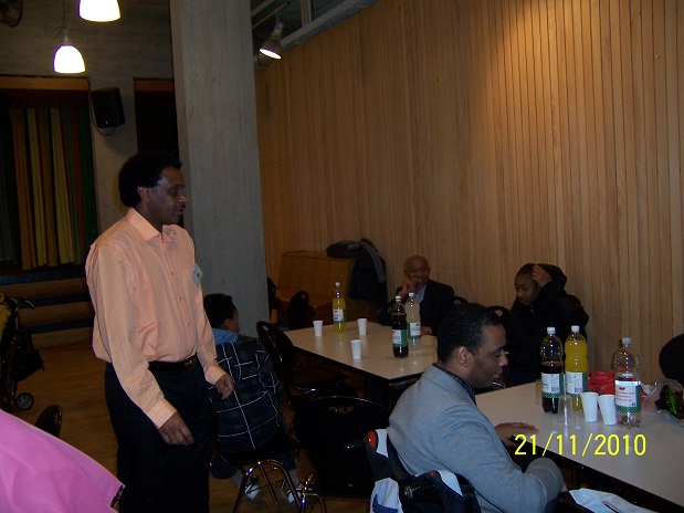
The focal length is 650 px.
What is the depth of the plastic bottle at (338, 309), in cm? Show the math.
Edges: (338, 281), (339, 331)
Physical span ≈ 32.9 cm
Span in pixels = √((339 − 338)² + (331 − 281)²) = 50 px
Distance from the camera = focal length × physical span ÷ span in pixels = 650 × 32.9 ÷ 50 = 427.7 cm
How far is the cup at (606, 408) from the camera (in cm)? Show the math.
Edges: (605, 394), (609, 425)
Physical span ≈ 11.4 cm
Span in pixels = √((609 − 605)² + (425 − 394)²) = 31 px
Distance from the camera = focal length × physical span ÷ span in pixels = 650 × 11.4 ÷ 31 = 239.0 cm
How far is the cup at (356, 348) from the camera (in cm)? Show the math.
Edges: (355, 339), (356, 360)
Physical span ≈ 11.7 cm
Span in pixels = √((356 − 355)² + (360 − 339)²) = 21 px
Distance from the camera = focal length × physical span ÷ span in pixels = 650 × 11.7 ÷ 21 = 362.1 cm
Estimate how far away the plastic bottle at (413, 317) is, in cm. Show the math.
Edges: (411, 292), (415, 347)
Physical span ≈ 32.0 cm
Span in pixels = √((415 − 411)² + (347 − 292)²) = 55 px
Distance from the camera = focal length × physical span ÷ span in pixels = 650 × 32.0 ÷ 55 = 378.2 cm
